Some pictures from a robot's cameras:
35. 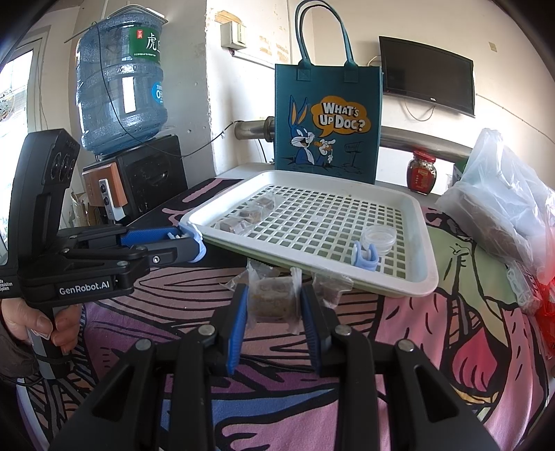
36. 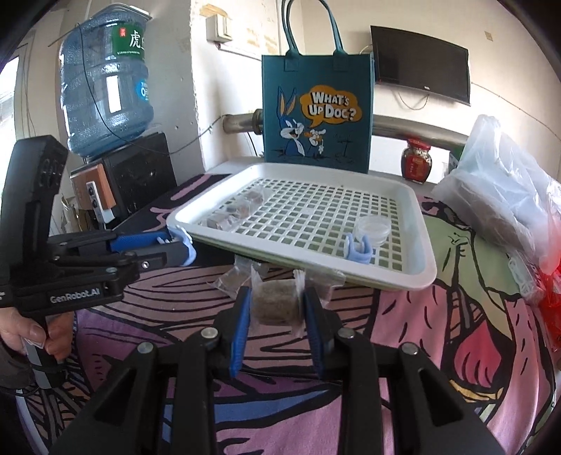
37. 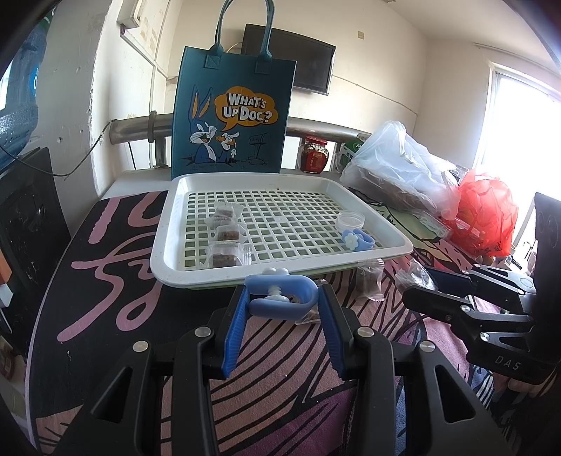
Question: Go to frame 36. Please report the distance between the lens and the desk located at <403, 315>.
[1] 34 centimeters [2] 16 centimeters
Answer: 2

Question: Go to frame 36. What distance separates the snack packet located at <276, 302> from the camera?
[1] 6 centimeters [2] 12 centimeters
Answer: 2

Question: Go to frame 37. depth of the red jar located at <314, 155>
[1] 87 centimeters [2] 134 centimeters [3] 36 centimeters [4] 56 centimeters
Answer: 4

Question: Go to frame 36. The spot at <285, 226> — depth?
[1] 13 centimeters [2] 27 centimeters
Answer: 2

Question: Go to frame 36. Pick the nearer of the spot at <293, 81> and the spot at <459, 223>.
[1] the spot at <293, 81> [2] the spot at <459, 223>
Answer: 2

